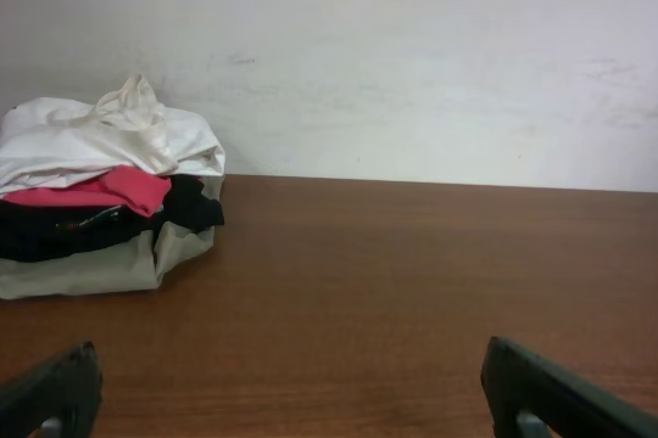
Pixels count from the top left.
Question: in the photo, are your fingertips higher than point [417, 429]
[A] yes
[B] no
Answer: [A]

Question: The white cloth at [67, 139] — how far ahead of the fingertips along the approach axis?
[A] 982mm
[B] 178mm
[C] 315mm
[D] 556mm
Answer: [C]

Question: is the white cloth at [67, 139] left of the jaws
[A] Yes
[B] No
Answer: [A]

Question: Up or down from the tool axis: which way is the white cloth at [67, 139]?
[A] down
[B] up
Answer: [A]

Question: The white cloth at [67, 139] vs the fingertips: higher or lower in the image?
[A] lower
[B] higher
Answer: [B]

